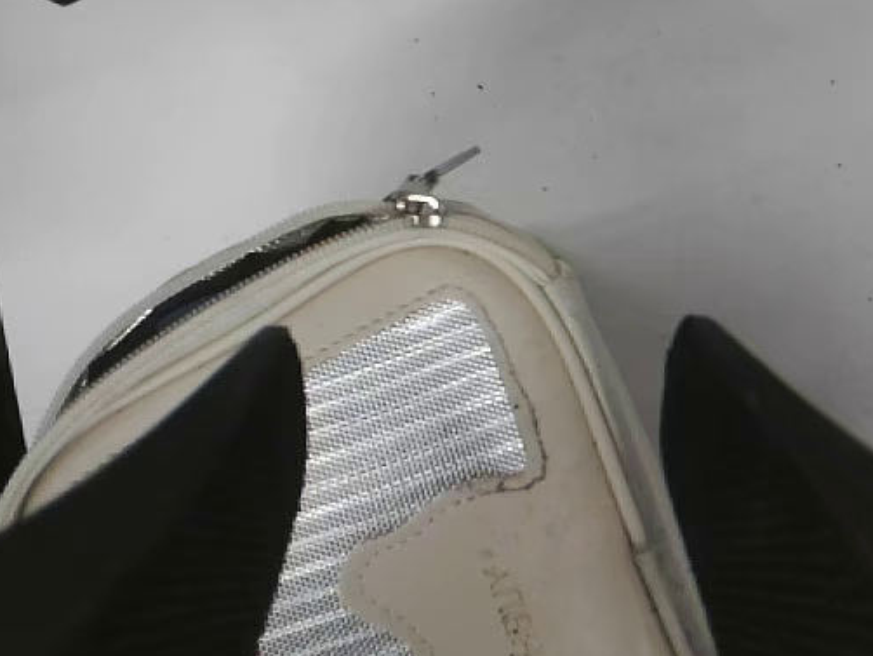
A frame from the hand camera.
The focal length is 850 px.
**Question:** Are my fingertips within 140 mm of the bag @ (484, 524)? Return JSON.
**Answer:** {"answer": true}

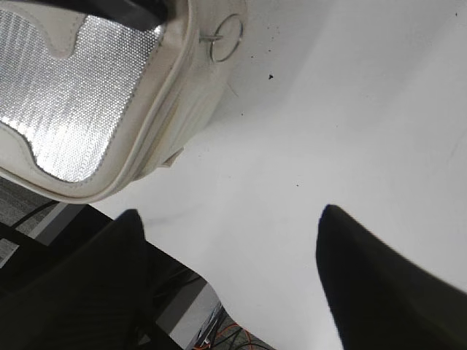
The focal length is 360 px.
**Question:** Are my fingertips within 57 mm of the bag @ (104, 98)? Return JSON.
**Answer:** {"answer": false}

